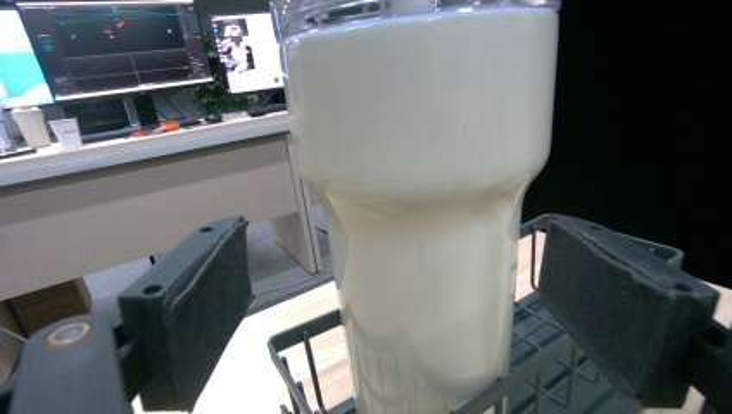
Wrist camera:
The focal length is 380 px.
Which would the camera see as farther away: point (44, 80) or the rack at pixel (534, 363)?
Point (44, 80).
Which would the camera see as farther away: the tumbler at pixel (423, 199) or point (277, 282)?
Point (277, 282).
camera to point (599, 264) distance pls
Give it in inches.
3.0 inches.
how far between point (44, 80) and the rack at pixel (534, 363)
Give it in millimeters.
1892 millimeters.
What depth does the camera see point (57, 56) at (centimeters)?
141.9 centimeters.
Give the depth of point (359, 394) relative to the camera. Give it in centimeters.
17.1 centimeters.
